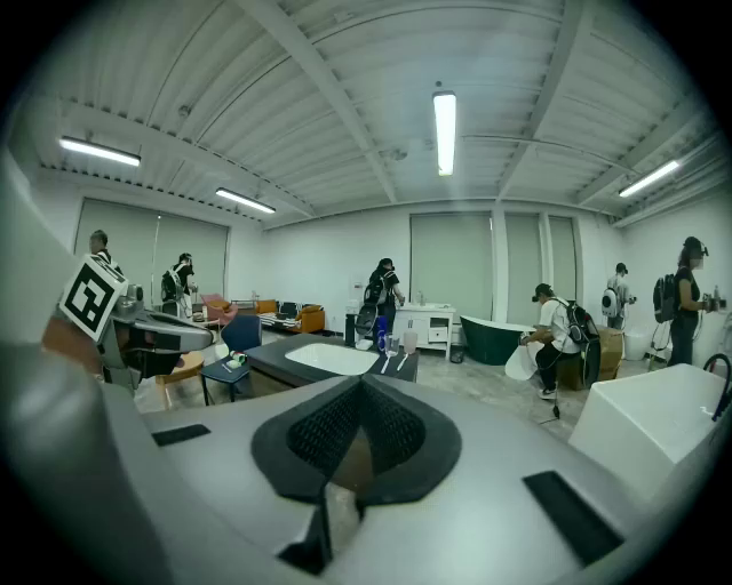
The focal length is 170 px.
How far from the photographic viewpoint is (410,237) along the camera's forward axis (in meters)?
3.199

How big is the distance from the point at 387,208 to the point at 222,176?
10.259 feet

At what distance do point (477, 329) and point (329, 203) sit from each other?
12.222 ft

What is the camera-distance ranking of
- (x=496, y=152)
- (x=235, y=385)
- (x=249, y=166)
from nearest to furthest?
(x=235, y=385) → (x=496, y=152) → (x=249, y=166)

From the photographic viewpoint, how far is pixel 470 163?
1.958 m

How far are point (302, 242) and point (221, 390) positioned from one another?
3.550 meters

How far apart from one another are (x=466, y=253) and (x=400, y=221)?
4.571 ft

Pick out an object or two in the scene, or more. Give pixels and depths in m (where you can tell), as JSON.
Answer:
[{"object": "clear cup", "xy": [408, 339]}, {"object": "toothbrushes", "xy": [384, 365], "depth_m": 0.707}]

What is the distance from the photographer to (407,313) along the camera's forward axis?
2.662 metres

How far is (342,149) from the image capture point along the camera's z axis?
1.904 meters

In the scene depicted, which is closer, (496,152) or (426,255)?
(496,152)

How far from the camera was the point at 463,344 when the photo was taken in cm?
271.2

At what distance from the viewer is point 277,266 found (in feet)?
14.532

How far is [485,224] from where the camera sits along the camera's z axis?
2.753 metres

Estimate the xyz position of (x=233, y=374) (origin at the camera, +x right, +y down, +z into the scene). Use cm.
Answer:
(-100.4, 65.4, 107.8)

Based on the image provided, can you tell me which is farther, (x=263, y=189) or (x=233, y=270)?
(x=233, y=270)

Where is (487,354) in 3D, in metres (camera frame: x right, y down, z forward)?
(1.810, 0.947, 2.119)

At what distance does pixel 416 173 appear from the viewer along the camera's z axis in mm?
2389
